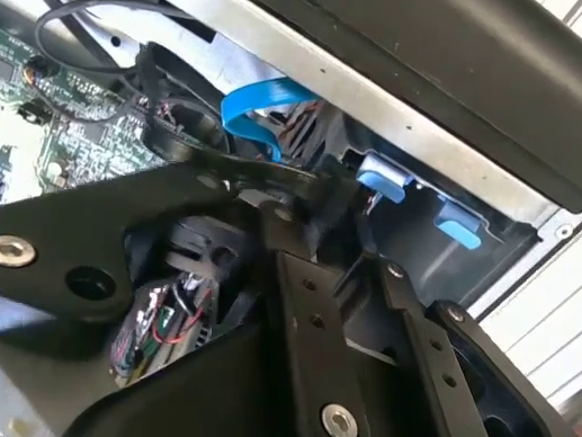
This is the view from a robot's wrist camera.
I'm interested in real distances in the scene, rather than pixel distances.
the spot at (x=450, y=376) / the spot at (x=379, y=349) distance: 2 centimeters
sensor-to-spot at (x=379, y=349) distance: 10 centimeters
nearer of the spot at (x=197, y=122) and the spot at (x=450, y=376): the spot at (x=450, y=376)
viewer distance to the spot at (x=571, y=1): 25 centimeters
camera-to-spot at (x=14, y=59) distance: 27 centimeters
